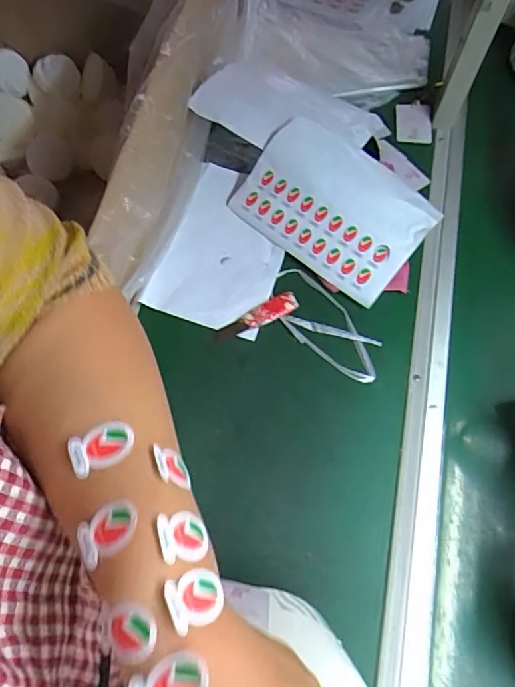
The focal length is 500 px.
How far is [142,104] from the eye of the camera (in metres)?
0.585

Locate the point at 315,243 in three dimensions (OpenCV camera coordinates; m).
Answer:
(0.072, -0.124, 0.612)

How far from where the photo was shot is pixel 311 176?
62.5cm

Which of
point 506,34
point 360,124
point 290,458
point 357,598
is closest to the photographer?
point 357,598

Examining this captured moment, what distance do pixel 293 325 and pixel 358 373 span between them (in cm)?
9.5

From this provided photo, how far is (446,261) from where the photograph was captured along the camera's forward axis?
24.57 inches

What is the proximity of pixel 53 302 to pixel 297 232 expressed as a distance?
0.409 m

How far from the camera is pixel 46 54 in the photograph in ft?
3.086

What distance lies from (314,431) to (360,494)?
81 mm

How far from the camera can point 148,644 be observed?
19.3 centimetres

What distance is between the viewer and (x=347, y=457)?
0.529 meters

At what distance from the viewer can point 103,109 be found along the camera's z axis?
977 millimetres

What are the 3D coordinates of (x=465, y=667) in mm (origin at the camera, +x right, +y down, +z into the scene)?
(190, 295, 452)

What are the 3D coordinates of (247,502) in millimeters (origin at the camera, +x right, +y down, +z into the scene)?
(-10, 163, 506)

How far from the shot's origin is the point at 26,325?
0.256 metres

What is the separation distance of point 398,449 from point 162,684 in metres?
0.395

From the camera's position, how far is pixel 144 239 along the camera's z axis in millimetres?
565

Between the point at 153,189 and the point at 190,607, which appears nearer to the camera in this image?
the point at 190,607

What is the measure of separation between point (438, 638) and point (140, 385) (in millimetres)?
394

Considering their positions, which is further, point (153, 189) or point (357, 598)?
point (153, 189)

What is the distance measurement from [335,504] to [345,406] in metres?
0.107

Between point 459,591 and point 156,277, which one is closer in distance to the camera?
point 459,591

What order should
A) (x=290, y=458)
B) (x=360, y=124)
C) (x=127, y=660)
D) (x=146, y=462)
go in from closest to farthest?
(x=127, y=660) → (x=146, y=462) → (x=290, y=458) → (x=360, y=124)
